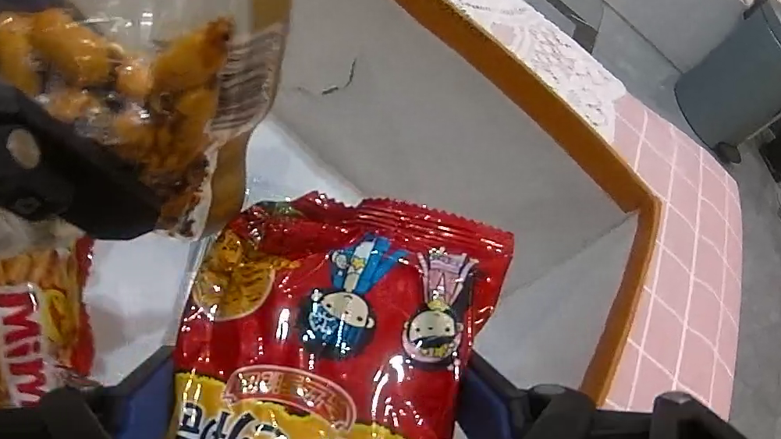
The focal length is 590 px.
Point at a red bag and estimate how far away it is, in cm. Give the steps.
Location: (328, 359)
Edges: (178, 329), (456, 407)
Size in pixels = √((456 − 178)² + (407 − 329)²) = 289 px
Actual size ≈ 6.7 cm
Depth = focal length × actual size / size in pixels = 590 × 6.7 / 289 = 13.7 cm
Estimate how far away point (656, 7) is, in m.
1.305
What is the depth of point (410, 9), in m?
0.200
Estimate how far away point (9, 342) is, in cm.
15.2
